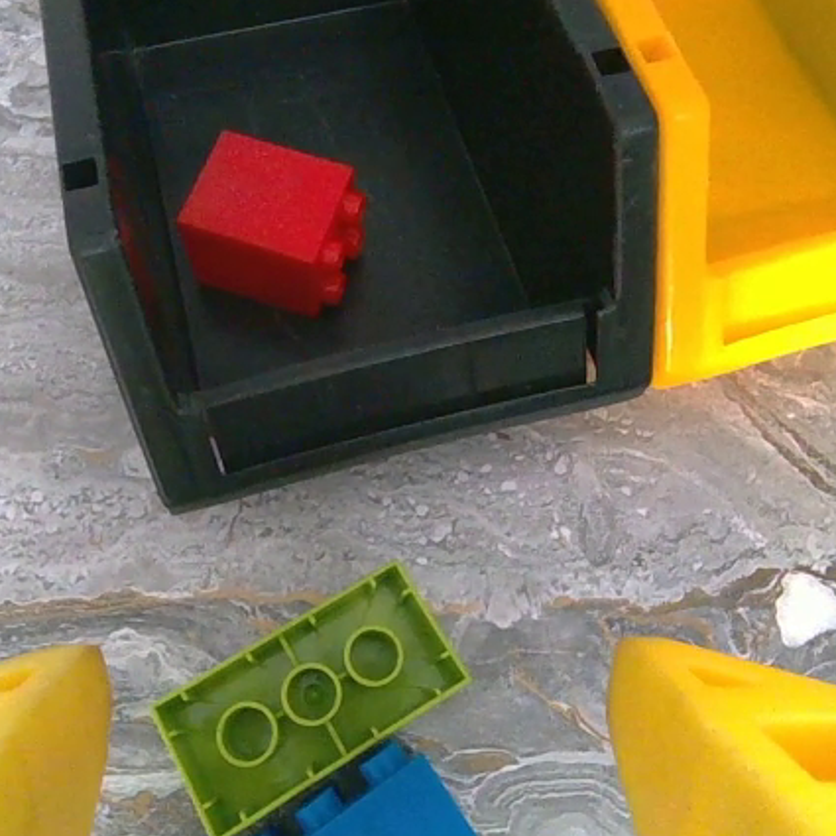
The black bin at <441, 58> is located 8.6 in from the end effector's fingertips.
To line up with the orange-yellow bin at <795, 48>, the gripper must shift right.
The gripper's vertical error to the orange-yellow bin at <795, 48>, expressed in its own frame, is 2.6 in up.
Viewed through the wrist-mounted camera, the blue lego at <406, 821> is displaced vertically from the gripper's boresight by 2.7 in down.
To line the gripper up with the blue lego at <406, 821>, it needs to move 0.4 in right.
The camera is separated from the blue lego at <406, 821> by 5.9 in.
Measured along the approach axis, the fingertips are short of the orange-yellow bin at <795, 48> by 8.6 in.
